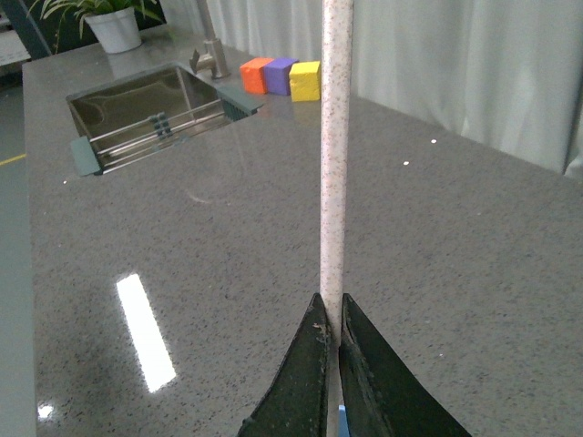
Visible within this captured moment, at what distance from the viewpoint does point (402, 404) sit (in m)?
0.06

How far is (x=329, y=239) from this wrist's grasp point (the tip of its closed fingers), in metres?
0.02

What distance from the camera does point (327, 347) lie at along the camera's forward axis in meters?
0.08

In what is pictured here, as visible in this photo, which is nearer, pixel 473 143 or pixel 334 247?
pixel 334 247

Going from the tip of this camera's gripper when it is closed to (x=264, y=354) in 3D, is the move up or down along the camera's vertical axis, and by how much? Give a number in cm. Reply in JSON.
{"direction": "down", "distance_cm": 10.1}

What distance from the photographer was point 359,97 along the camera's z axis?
0.76 meters

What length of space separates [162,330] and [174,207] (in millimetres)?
228

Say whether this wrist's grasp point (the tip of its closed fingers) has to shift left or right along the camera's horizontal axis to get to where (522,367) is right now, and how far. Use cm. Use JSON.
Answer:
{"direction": "right", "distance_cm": 18.1}

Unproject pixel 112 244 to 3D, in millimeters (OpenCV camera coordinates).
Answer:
(-254, 31, 510)

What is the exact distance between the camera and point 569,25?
0.41 meters

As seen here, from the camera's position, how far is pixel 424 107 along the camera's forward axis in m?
0.64

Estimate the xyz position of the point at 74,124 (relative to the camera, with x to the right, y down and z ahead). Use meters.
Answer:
(-0.554, -0.251, 0.915)

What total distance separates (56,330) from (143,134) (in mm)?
532

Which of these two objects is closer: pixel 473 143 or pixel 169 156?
pixel 473 143

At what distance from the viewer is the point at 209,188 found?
1.902ft

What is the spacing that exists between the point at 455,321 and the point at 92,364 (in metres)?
0.36

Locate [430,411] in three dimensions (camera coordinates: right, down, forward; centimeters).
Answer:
(2.4, 3.2, 6.1)

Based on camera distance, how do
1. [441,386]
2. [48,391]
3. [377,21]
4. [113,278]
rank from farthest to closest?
[377,21], [113,278], [48,391], [441,386]

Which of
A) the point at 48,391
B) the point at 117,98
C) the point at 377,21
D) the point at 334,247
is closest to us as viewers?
the point at 334,247

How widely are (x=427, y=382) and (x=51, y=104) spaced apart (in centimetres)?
124.3

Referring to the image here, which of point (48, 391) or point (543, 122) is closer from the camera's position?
point (48, 391)

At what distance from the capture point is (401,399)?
0.06 m

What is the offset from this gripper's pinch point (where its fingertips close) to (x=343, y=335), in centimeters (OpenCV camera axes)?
(0.4, 0.3, -1.8)

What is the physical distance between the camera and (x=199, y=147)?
0.70 metres

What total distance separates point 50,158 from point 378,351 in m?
0.90

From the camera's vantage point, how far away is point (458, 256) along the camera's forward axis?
398 millimetres

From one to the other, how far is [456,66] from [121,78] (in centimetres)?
101.0
